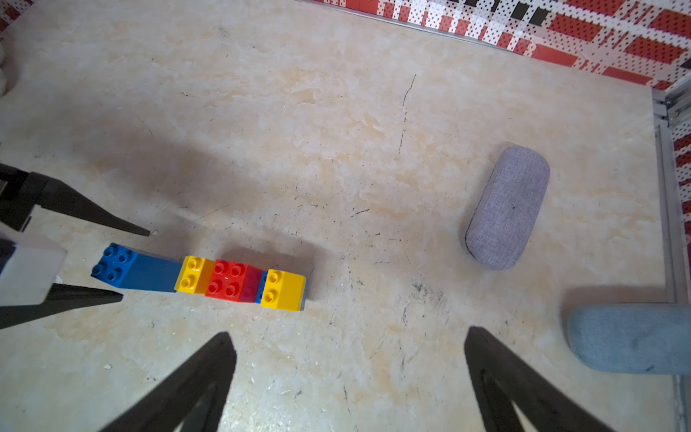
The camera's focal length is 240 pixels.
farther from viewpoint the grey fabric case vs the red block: the grey fabric case
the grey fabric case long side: 161 mm
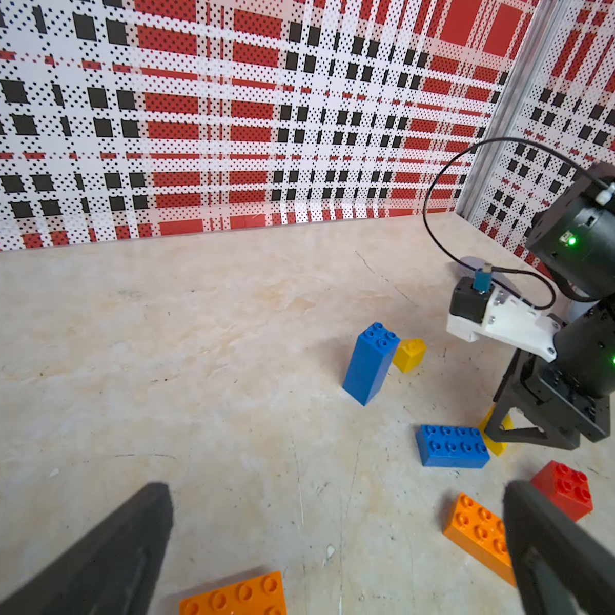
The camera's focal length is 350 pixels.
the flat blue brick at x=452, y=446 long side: 68 mm
